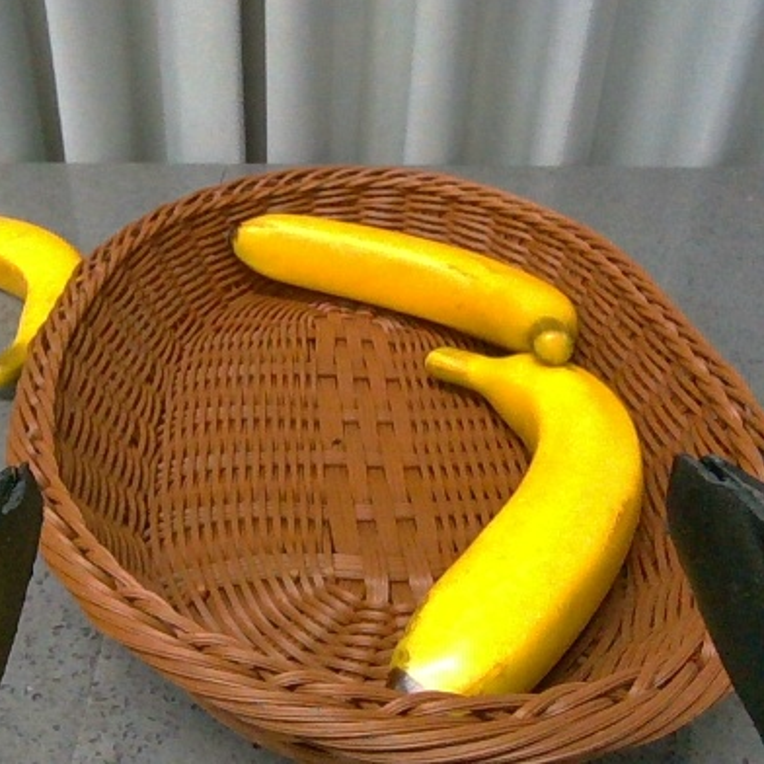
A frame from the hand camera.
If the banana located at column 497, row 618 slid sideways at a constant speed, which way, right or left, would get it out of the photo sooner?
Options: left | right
right
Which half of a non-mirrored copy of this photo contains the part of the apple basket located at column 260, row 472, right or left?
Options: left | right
left
